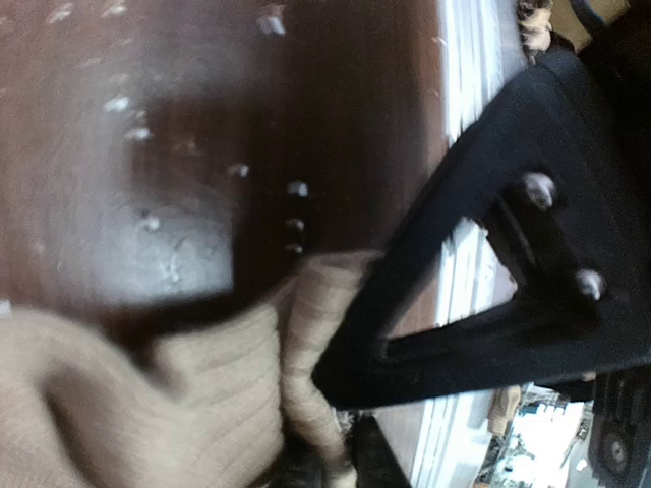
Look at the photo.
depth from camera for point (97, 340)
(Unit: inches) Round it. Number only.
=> 2
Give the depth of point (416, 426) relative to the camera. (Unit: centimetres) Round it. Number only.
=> 18
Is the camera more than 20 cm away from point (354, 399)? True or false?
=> false
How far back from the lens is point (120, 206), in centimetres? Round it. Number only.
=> 5
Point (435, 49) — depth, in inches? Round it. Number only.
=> 5
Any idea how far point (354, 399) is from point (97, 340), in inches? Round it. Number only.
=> 2
